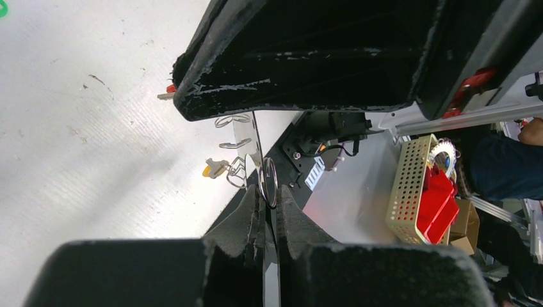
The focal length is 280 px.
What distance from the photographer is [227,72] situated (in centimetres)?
9.2

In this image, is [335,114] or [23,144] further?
[335,114]

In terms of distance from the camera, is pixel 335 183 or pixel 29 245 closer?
pixel 29 245

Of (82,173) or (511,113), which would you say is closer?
(82,173)

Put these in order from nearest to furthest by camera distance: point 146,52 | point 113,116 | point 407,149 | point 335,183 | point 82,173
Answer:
point 82,173 < point 113,116 < point 146,52 < point 335,183 < point 407,149

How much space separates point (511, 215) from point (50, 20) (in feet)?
10.471

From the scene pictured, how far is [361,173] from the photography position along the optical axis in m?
0.669

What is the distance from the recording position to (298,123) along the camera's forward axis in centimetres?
53.2

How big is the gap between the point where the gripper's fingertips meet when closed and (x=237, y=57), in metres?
0.080

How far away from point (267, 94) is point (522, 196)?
70.57 inches

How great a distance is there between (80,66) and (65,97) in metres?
0.041

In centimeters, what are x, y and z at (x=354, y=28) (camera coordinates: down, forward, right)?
(-3.8, 8.2, 2.4)

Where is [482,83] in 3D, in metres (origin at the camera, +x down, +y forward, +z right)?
(-0.021, 0.081, 0.061)

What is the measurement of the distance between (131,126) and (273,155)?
23.1 centimetres

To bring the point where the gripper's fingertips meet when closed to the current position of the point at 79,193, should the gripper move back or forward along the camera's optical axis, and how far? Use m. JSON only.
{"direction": "forward", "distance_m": 0.149}

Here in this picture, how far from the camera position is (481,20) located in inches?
2.45

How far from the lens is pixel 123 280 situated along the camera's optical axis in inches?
1.22

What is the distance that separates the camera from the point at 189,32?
40.5 centimetres

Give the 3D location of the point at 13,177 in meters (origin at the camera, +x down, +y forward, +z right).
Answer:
(0.020, 0.265, -0.252)

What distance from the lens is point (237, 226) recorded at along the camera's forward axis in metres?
0.087

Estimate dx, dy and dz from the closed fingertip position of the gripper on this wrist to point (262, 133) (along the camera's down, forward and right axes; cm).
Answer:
(-5.7, 32.9, -1.9)

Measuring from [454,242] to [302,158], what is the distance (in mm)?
2276

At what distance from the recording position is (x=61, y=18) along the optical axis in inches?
11.96

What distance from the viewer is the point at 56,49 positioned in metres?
0.298

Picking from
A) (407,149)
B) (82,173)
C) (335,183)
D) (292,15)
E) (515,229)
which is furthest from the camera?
(515,229)

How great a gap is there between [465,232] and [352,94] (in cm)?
262.5

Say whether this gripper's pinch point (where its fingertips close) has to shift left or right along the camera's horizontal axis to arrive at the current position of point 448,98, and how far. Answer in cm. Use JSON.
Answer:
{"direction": "right", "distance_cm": 5.4}
